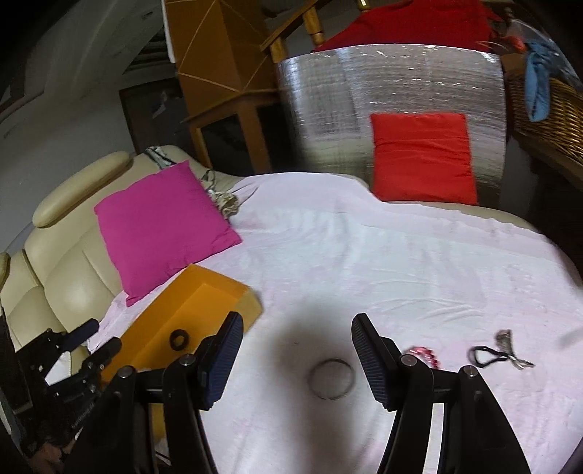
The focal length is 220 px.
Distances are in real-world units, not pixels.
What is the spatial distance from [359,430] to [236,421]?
0.158m

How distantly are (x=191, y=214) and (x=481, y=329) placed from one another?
708 millimetres

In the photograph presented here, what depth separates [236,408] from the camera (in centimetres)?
24.8

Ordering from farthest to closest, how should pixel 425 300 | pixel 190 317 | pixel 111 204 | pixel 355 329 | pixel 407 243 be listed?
pixel 111 204 > pixel 407 243 > pixel 190 317 > pixel 425 300 > pixel 355 329

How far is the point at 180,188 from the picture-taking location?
0.602m

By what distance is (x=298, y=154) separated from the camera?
103.4cm

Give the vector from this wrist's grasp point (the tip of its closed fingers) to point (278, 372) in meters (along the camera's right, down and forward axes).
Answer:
(-0.025, 0.126, 0.156)

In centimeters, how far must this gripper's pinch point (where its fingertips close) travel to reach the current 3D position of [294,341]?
21.4

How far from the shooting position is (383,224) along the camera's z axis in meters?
0.522

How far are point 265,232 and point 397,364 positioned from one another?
60.6 cm

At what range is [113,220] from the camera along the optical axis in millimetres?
496

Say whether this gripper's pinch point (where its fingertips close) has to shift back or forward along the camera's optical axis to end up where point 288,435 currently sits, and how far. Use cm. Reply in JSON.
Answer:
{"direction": "forward", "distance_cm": 7.9}

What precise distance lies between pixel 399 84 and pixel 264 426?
1074 mm

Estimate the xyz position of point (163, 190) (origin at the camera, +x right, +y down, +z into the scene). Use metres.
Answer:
(-0.399, -0.200, 0.573)

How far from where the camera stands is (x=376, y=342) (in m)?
0.086

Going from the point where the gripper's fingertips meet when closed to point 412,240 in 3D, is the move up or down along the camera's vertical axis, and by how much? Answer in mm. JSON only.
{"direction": "up", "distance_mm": 72}

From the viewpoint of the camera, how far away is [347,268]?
1.385 feet

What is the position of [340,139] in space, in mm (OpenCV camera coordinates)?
(204, -535, 906)

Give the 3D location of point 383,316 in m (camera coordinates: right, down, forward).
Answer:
(0.135, 0.091, 0.315)

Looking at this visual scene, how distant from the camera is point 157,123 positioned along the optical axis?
10.041ft

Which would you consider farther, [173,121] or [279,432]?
[173,121]

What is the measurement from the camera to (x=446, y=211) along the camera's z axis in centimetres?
51.2

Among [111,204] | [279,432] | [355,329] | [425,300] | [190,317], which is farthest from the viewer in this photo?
[111,204]

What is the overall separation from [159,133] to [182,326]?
14.362 feet

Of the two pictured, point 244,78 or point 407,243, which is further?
point 244,78

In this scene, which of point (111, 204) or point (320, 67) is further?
point (320, 67)

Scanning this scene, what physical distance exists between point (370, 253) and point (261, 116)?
78.3 cm
